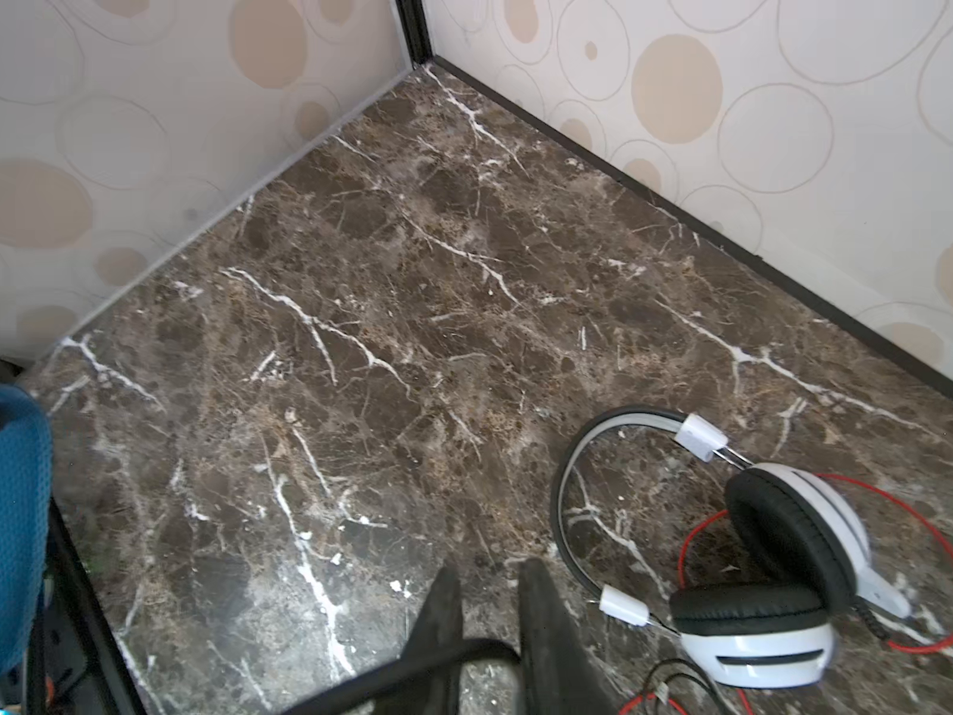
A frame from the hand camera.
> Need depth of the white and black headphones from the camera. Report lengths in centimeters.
around 26.7 centimetres
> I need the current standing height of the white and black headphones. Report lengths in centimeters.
around 9.8 centimetres
